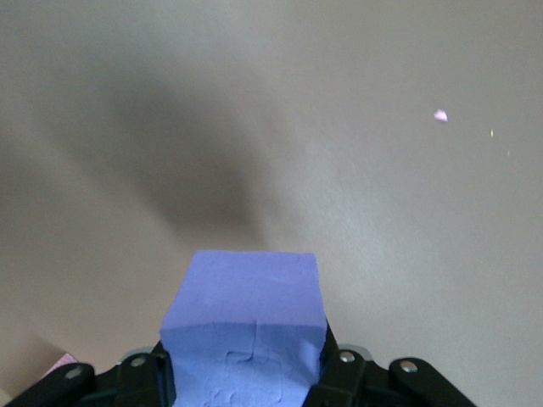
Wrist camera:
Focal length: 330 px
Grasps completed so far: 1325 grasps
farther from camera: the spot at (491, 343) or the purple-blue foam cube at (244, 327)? The spot at (491, 343).
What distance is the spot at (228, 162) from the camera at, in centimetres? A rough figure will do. 27 centimetres.
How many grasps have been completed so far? So far, 1325 grasps have been completed.
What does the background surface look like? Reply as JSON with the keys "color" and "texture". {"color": "greyish beige", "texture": "smooth and plain"}
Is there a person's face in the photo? No, there is no face in the photo.
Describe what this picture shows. A blue-purple block with a cracked face sits between the black jaws of a gripper, in front of a plain greyish surface with a few tiny pale specks.
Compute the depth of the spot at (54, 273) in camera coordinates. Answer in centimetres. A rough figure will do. 29 centimetres.
